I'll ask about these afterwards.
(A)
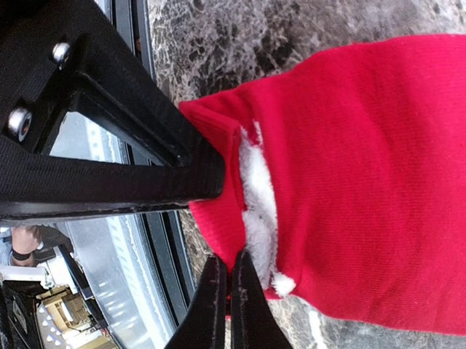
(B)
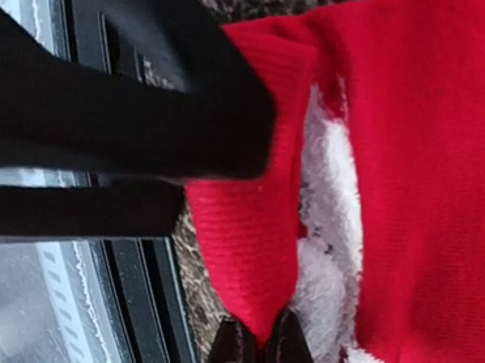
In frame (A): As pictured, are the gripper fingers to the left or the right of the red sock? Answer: left
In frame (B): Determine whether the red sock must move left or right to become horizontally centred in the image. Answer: left
